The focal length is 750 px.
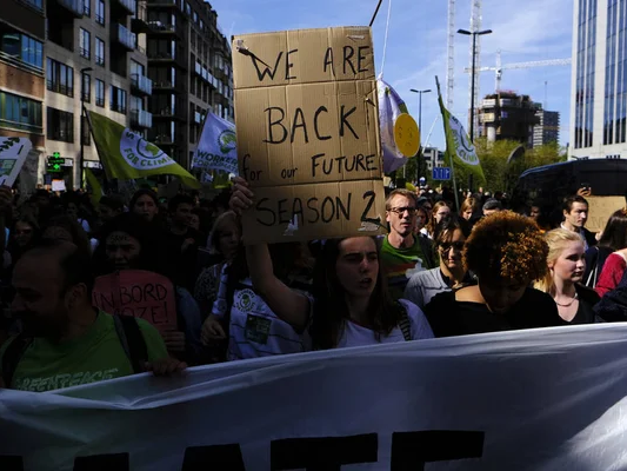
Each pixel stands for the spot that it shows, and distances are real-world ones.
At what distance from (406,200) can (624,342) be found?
255 cm

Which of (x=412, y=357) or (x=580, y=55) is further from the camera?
(x=580, y=55)

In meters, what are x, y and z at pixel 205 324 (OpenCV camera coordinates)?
(-0.49, 0.40, 3.35)

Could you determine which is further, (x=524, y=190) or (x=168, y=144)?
(x=168, y=144)

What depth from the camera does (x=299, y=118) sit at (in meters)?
2.79

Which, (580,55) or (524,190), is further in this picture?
(580,55)

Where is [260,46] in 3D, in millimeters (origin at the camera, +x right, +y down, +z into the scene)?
(-199, -711, 2802)

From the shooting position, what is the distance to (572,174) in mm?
19200

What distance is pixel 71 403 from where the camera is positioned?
2.47 m

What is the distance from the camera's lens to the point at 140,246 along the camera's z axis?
392 cm

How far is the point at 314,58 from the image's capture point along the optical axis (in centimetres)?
282

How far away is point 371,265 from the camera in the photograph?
2966 millimetres

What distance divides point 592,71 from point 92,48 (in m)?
44.0

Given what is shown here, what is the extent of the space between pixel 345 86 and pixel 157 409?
4.47 feet

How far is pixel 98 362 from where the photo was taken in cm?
262

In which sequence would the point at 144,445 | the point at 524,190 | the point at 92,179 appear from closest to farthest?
1. the point at 144,445
2. the point at 92,179
3. the point at 524,190

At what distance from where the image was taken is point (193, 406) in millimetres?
2551

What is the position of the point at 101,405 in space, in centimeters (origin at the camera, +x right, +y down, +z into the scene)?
(-71, 57, 249)

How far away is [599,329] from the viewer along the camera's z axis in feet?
8.92

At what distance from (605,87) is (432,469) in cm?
6701

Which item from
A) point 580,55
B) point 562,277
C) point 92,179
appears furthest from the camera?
point 580,55

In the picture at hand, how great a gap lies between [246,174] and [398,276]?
91.1 inches

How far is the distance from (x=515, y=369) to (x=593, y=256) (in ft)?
12.1
